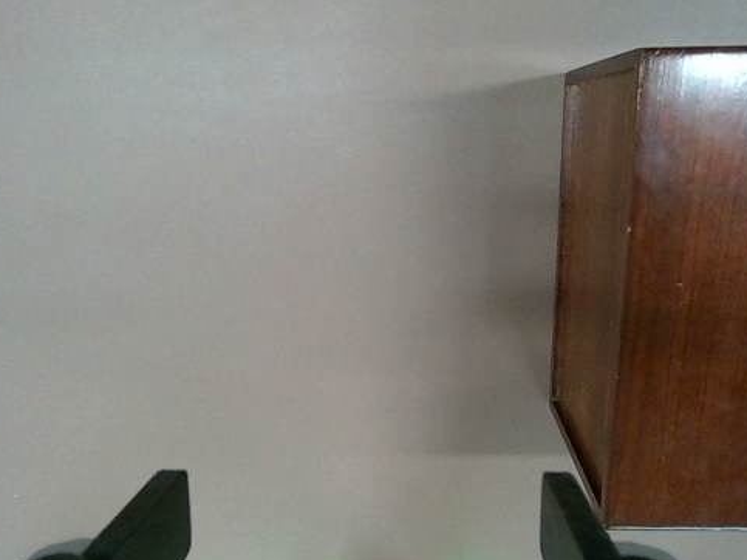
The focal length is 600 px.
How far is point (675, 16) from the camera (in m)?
0.557
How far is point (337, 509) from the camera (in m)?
0.702
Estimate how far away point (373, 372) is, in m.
0.658
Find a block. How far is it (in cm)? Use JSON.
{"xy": [723, 347], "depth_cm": 41.5}
